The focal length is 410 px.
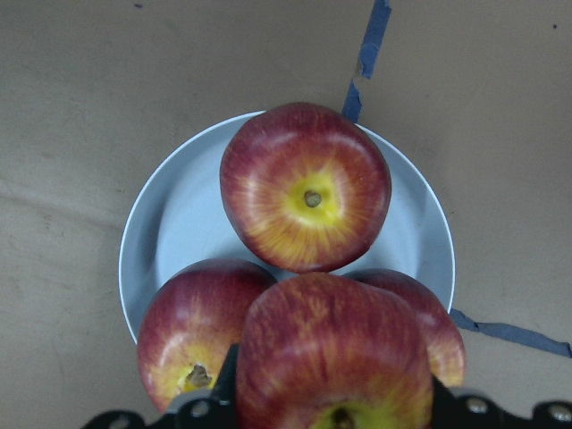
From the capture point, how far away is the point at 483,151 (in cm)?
23.6

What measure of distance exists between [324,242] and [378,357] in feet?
0.22

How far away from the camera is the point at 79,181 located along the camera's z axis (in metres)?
0.24

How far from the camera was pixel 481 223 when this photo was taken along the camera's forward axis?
0.24 meters

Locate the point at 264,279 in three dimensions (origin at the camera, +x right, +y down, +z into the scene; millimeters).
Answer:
(-14, 34, 207)

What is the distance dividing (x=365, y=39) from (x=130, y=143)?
0.471 ft

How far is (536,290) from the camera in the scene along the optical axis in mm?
248

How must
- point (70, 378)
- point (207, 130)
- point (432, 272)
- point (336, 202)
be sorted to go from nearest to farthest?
1. point (336, 202)
2. point (207, 130)
3. point (432, 272)
4. point (70, 378)

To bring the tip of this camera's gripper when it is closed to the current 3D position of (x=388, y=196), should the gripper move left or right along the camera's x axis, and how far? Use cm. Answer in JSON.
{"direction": "right", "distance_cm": 3.1}

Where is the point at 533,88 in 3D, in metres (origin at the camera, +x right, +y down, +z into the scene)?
(0.135, -0.069, 0.230)

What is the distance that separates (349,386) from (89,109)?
20.5cm

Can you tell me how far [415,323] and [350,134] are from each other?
8.0 cm

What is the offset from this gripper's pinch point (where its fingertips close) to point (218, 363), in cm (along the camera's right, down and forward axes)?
(-4.2, 0.4, 1.6)

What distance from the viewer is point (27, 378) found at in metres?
0.25

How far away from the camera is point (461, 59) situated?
228 millimetres

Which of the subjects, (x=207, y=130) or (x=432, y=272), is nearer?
(x=207, y=130)

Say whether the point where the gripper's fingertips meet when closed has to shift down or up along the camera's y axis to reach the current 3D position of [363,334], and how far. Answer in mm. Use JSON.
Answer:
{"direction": "up", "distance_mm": 27}

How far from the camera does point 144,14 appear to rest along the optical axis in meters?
0.22

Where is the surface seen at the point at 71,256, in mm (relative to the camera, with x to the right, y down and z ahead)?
(-130, 27, 243)

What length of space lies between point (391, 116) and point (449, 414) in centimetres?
16.5

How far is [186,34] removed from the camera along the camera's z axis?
0.739 ft

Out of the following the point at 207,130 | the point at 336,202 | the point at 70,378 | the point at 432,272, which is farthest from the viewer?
the point at 70,378

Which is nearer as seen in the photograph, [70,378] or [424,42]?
[424,42]

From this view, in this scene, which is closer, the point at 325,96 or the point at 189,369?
the point at 189,369

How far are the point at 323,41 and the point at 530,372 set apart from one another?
0.771 feet

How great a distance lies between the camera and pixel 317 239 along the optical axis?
6.68 inches

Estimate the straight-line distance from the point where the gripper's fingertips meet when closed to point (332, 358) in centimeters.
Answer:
5.6
